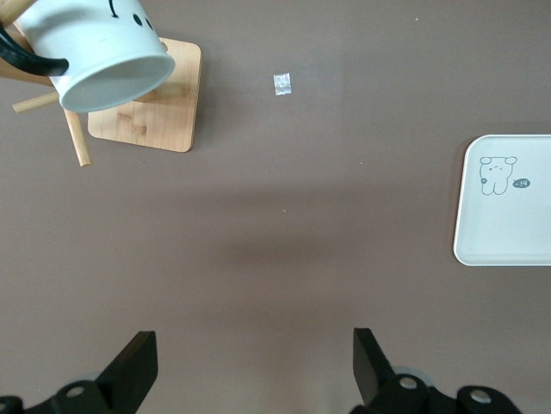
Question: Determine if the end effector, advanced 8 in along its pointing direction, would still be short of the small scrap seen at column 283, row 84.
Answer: yes

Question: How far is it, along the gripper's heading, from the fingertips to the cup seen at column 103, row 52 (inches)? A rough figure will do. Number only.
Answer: 3

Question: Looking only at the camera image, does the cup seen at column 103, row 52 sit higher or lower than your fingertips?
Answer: higher

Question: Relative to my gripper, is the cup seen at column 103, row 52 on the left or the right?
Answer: left

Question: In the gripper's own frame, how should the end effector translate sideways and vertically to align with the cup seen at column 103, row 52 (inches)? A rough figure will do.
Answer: left: 4, up: 7

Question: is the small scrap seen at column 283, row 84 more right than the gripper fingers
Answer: yes

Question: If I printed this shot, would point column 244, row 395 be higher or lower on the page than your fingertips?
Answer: lower

